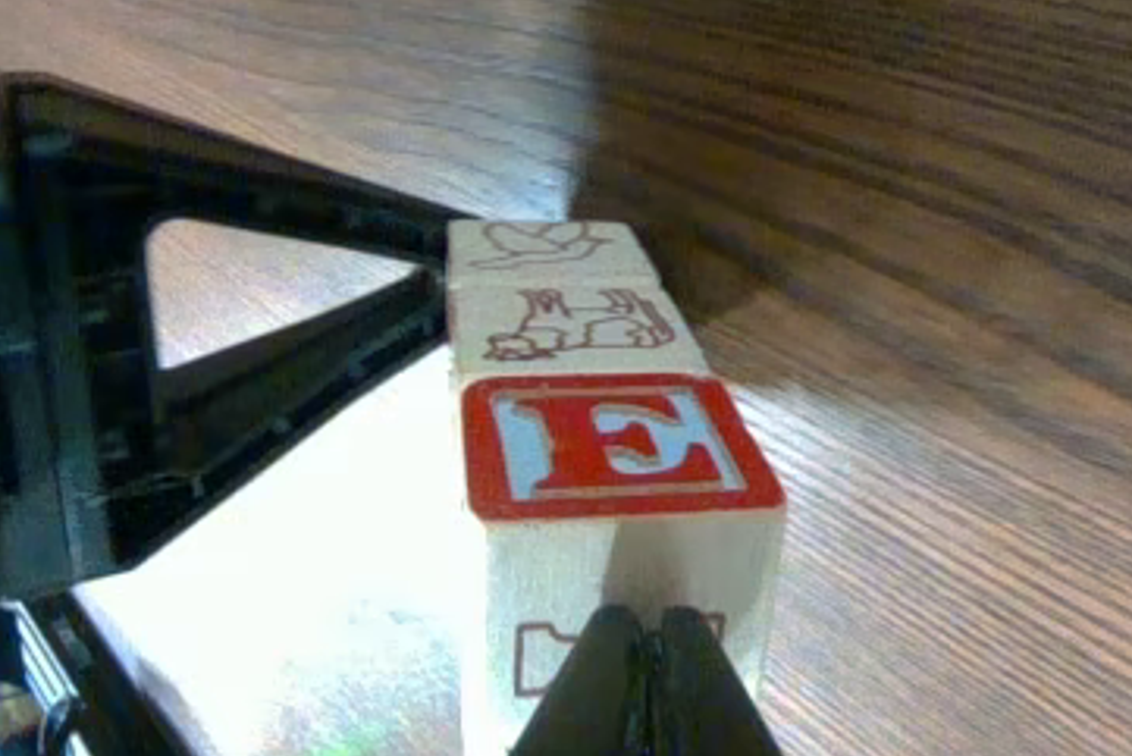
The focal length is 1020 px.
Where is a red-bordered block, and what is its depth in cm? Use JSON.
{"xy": [591, 443], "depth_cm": 10.9}
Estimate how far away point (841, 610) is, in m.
0.161
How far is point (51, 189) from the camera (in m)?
0.124
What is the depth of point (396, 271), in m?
0.238
